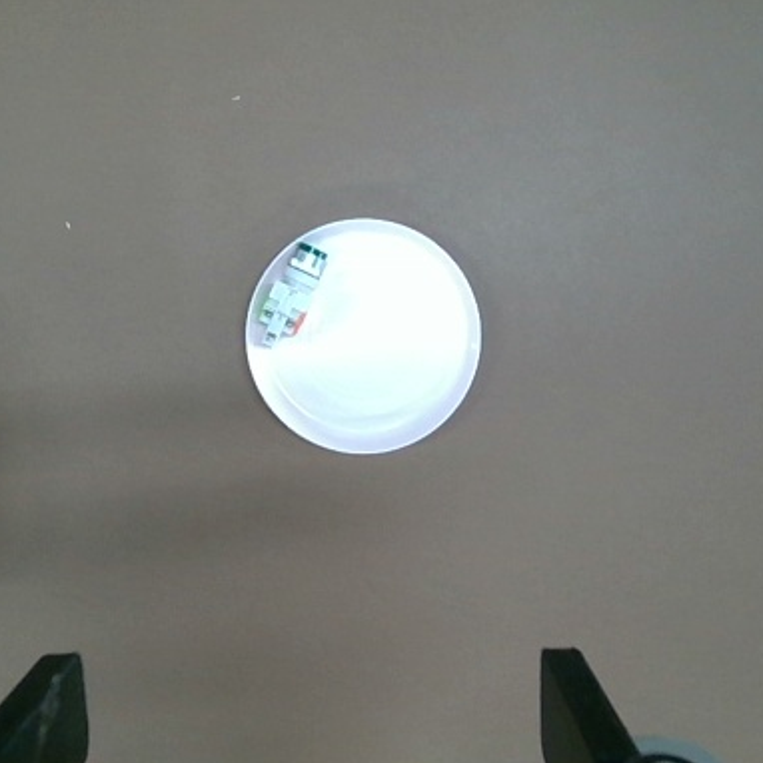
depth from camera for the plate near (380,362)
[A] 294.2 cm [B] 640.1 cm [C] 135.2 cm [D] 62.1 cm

D

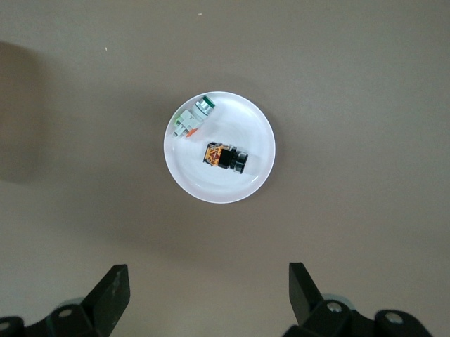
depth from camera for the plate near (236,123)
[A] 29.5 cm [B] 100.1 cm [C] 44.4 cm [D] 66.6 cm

C

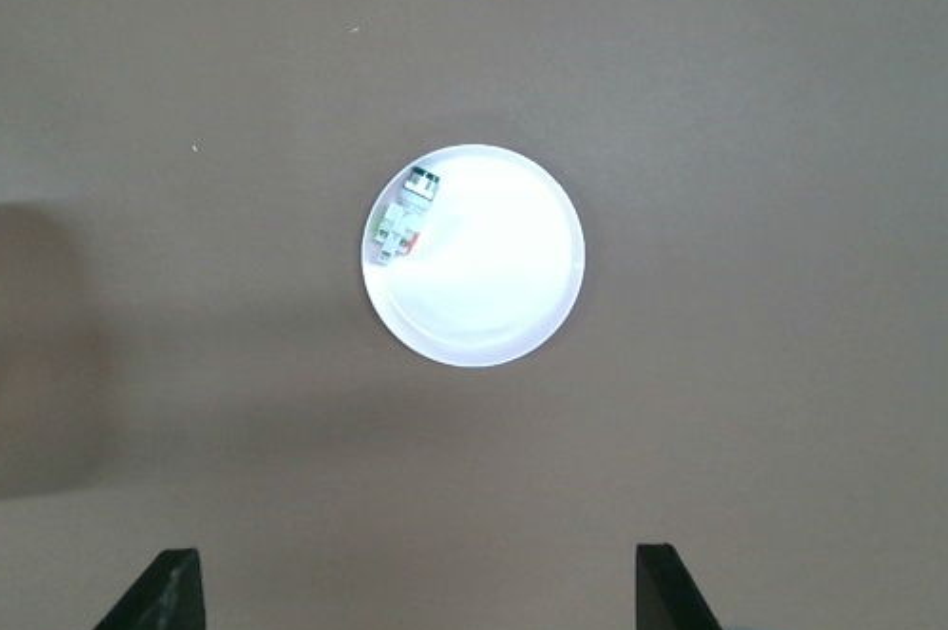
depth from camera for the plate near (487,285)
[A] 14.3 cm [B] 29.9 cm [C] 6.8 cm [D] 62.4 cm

D

